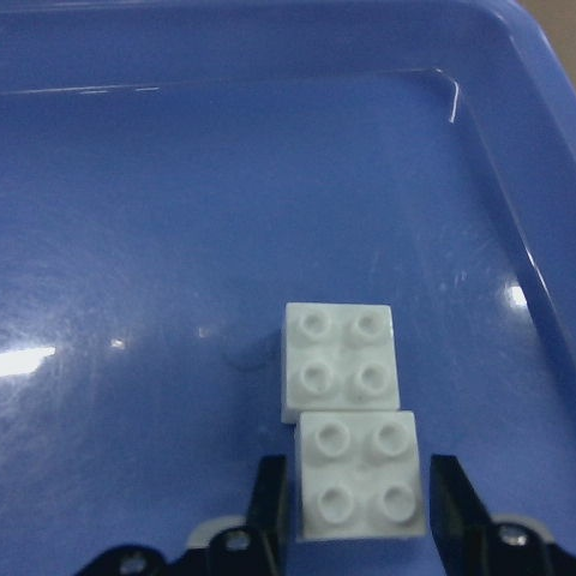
Would you say the block located at (337, 354) is narrower than 50 mm?

yes

To reach the block located at (337, 354), does the blue tray located at (160, 171) need to go left or right, judging by the image?

right

Image-space vertical direction of the blue tray located at (160, 171) relative to the block located at (337, 354): up or down?

up

